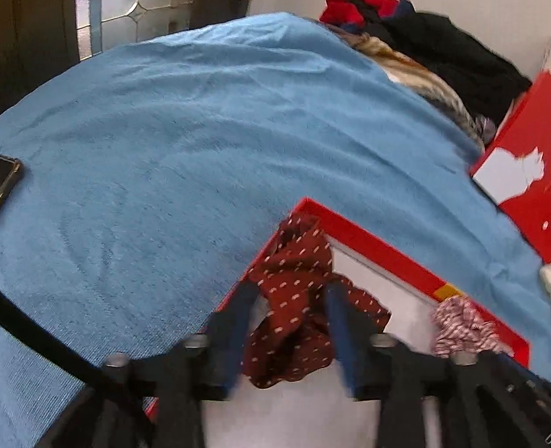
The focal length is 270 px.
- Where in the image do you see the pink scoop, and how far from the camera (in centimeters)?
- no pink scoop in this image
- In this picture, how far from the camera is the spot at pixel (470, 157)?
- around 35.6cm
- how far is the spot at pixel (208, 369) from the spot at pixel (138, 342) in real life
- around 8.8cm
